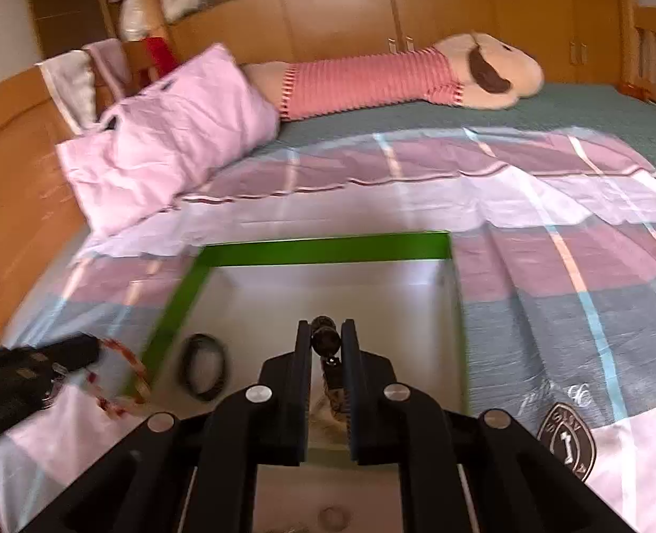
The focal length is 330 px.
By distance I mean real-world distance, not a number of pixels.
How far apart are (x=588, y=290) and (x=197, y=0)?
139.2 centimetres

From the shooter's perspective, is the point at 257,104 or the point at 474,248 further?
the point at 257,104

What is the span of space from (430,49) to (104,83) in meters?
0.978

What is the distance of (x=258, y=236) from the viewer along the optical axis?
48.0 cm

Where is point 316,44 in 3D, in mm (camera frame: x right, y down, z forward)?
(-39, -767, 946)

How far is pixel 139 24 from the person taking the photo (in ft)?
2.672

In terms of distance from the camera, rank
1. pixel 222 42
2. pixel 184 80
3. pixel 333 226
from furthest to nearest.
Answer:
pixel 222 42 → pixel 184 80 → pixel 333 226

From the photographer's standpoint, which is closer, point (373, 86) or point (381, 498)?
point (381, 498)

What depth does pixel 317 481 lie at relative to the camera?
21.5cm

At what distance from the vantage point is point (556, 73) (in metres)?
0.876

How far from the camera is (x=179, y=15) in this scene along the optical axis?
853mm

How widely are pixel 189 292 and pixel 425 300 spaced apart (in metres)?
0.249

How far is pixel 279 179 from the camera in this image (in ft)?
1.994

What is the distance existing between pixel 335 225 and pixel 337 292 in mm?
136

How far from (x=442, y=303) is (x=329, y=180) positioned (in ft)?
1.099

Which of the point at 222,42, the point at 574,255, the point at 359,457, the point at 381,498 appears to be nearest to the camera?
the point at 359,457

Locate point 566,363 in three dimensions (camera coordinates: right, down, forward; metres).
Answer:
(0.216, 0.091, 0.230)

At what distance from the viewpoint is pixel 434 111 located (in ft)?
2.515

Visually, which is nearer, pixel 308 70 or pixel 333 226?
pixel 333 226

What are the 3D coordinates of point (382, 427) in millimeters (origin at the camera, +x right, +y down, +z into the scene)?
(13, 39, 72)

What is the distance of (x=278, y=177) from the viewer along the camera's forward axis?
612mm

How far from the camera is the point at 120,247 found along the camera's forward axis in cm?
54.9

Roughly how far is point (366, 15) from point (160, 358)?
114.3 cm
